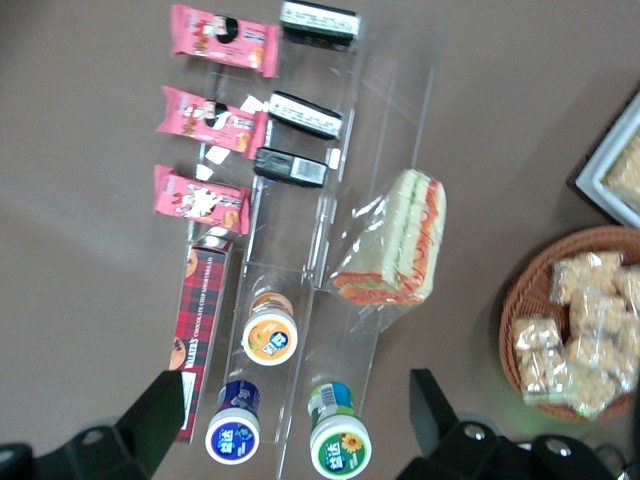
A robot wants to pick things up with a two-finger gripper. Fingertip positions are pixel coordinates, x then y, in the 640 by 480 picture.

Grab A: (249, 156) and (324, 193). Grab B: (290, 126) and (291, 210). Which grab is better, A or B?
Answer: A

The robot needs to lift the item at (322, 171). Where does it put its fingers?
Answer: [[284, 191], [297, 146]]

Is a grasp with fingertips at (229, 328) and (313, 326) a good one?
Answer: Yes

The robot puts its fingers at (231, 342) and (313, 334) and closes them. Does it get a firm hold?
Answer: Yes

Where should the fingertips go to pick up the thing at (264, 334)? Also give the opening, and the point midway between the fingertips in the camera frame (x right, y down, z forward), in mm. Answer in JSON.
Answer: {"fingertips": [[236, 325], [306, 331]], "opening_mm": 74, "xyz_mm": [-56, 93, 409]}

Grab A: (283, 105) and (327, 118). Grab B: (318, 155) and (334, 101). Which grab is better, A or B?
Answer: B

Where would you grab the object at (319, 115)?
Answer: [[296, 143], [312, 97]]

